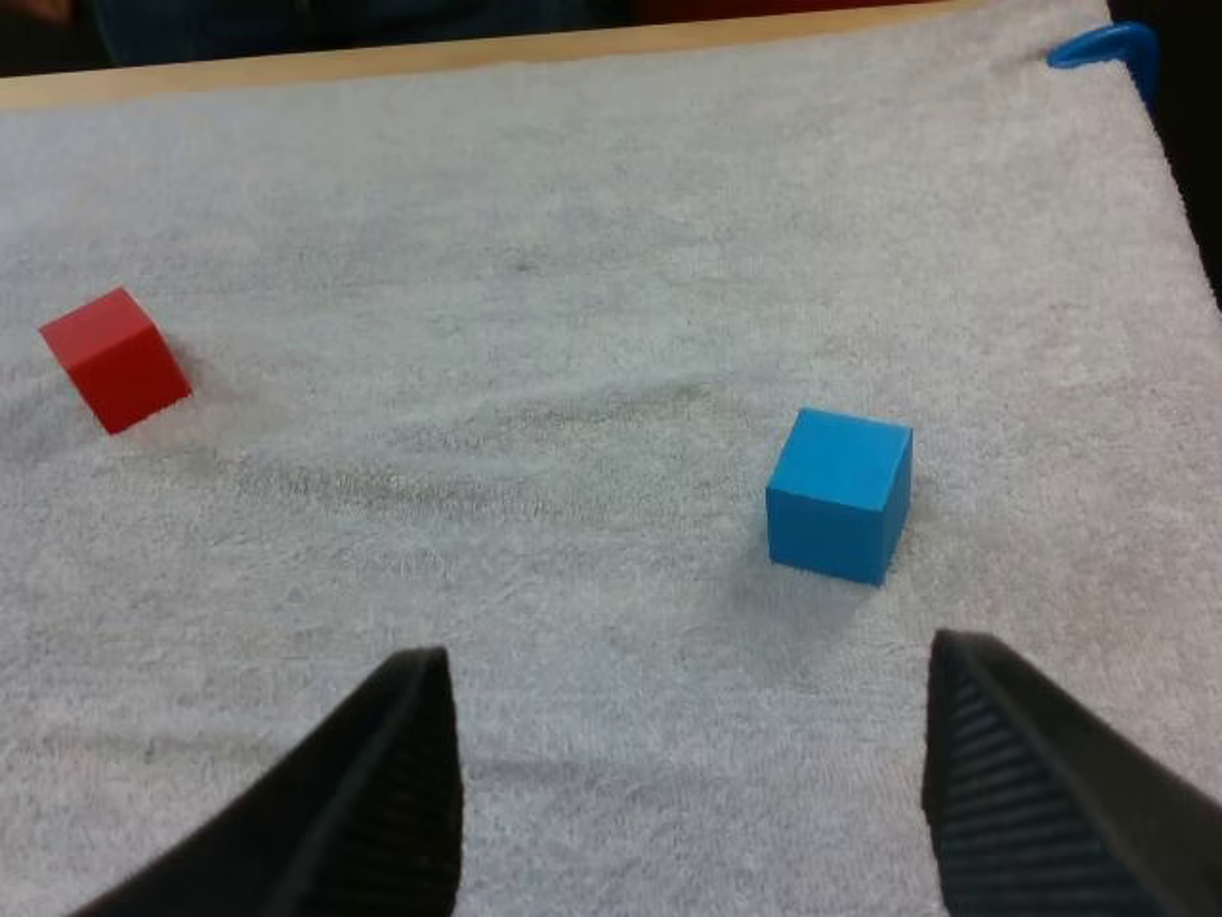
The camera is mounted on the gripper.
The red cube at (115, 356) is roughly 4 centimetres across.
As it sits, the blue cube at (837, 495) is 4 centimetres tall.
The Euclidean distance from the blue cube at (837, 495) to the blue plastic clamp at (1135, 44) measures 38 centimetres.
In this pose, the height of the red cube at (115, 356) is 4 centimetres.
